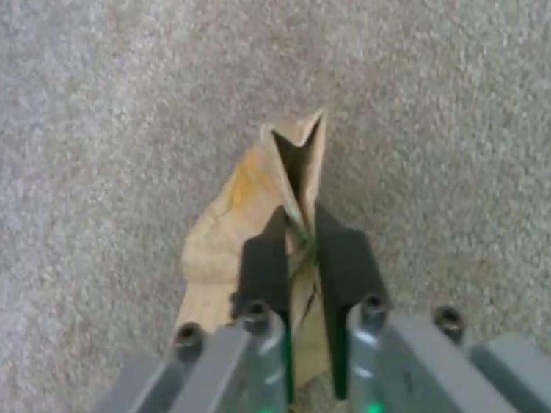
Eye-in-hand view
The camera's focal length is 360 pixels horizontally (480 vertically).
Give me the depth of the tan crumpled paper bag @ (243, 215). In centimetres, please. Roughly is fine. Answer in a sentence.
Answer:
From the viewpoint of this photo, the tan crumpled paper bag @ (243, 215) is 14 centimetres away.
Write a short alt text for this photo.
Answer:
A gripper with dark fingertips closes on a crumpled tan item lying on a speckled grey surface.
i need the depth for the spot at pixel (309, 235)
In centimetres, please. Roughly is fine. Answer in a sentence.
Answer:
The spot at pixel (309, 235) lies at roughly 13 centimetres from the camera.
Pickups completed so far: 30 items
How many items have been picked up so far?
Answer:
30 items
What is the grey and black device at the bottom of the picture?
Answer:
A two-fingered gripper
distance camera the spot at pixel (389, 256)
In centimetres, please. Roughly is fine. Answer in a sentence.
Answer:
The distance between the lens and the spot at pixel (389, 256) is 16 centimetres.
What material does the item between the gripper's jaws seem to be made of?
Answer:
It seems to be made of creased paper.
